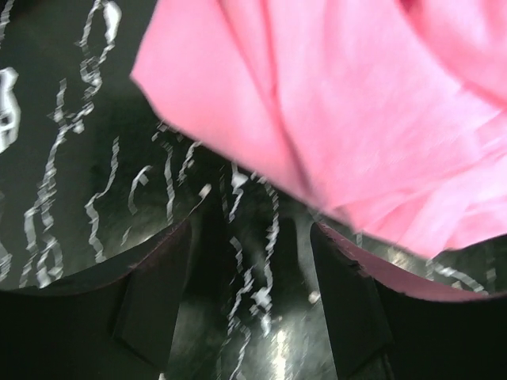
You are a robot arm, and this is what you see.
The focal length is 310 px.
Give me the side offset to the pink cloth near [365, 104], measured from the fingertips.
Right 5.6 cm
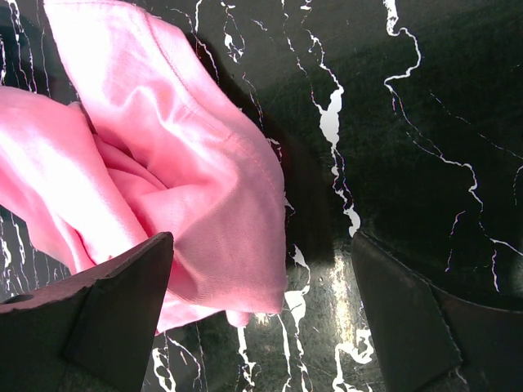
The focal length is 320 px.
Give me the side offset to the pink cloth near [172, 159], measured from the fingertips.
Left 5.2 cm
